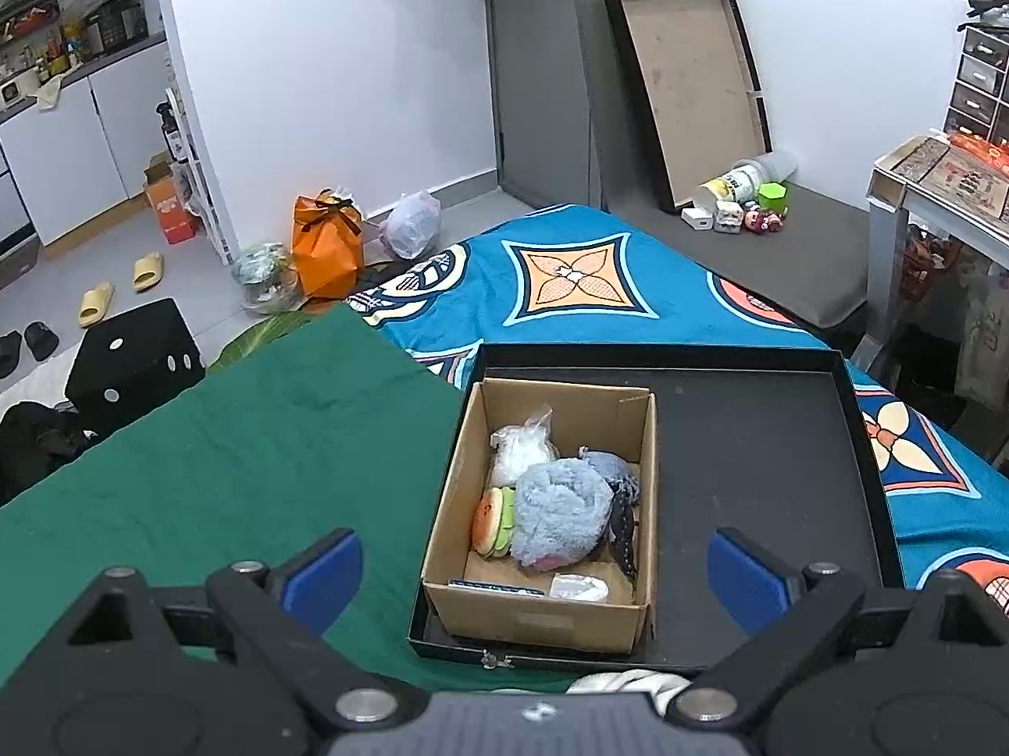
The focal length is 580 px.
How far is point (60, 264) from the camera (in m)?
1.878
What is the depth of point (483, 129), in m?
1.791
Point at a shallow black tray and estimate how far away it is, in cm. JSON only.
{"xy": [764, 484], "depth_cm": 52.5}
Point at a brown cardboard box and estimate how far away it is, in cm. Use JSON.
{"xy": [537, 608], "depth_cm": 36.8}
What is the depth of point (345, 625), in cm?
45.0
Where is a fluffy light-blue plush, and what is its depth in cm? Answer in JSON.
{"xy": [557, 511], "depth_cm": 43.6}
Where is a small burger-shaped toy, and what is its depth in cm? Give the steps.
Position in the image: (493, 523)
Endpoints: (489, 558), (497, 487)
Size in the image = √((497 − 489)² + (558 − 487)²) = 71 px
True size ≈ 5.9 cm
Distance from the camera = focal length × true size ÷ size in the image = 580 × 5.9 ÷ 71 = 48.2 cm
